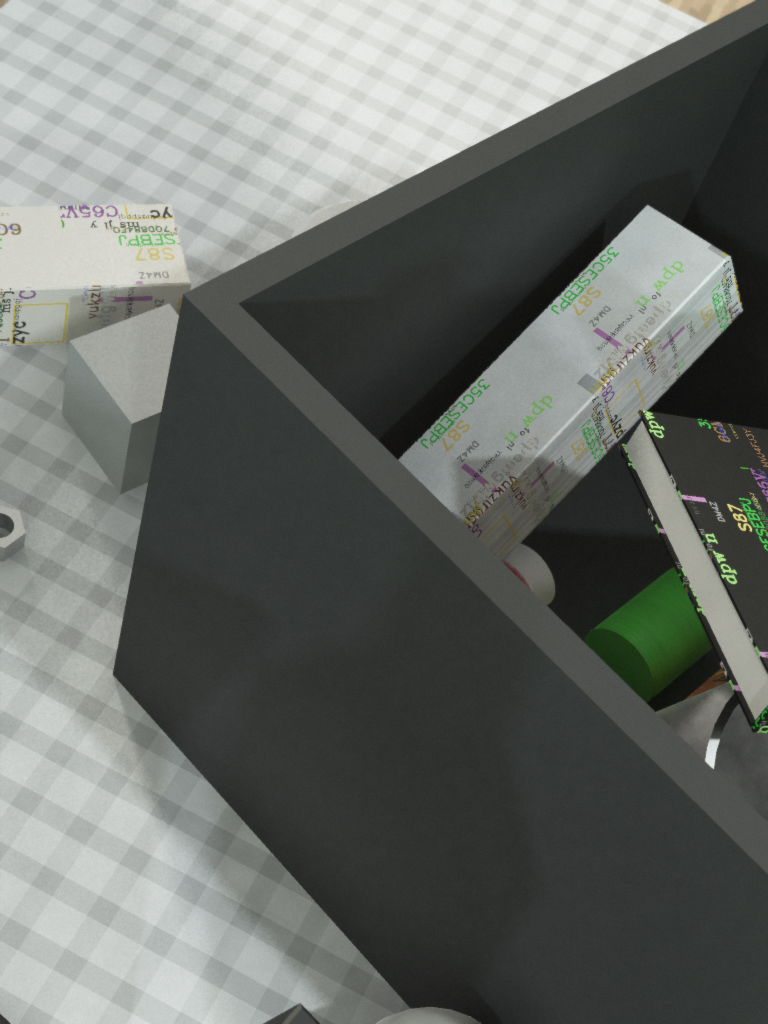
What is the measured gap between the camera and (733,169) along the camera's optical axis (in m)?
0.700

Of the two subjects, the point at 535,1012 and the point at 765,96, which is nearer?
the point at 535,1012

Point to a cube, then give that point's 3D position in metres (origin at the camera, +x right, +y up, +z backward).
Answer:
(120, 392), at (-0.107, 0.048, -0.689)

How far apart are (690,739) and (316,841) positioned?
0.159 metres

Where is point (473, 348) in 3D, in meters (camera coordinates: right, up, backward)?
(0.035, 0.064, -0.662)

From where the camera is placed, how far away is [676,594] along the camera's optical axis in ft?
2.306

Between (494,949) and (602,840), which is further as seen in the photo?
(494,949)

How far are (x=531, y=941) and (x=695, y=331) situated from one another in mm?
240

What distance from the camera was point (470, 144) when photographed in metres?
0.899

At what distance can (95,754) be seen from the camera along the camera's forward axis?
646 millimetres

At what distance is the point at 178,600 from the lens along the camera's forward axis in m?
0.594

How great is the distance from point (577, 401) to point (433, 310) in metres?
0.062

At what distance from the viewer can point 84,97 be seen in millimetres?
855

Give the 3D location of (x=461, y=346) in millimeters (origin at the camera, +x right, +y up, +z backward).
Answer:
(30, 63, -651)

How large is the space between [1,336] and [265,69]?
0.798 ft

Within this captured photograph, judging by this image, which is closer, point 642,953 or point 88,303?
point 642,953

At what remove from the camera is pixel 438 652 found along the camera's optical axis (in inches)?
19.17

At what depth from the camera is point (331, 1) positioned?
3.097 feet
